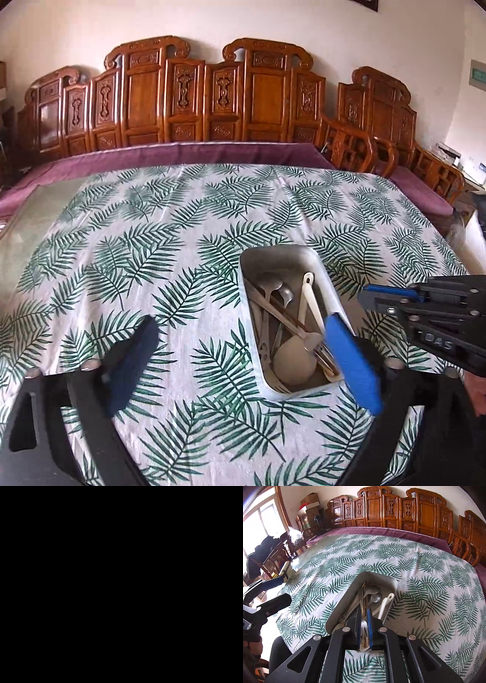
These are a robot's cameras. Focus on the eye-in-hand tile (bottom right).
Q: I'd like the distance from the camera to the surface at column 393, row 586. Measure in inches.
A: 10.5
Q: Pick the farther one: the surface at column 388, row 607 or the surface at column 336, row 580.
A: surface at column 336, row 580
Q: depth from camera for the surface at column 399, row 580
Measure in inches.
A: 12.3
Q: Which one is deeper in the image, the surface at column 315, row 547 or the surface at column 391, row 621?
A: surface at column 315, row 547
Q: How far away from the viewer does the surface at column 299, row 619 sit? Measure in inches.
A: 10.6
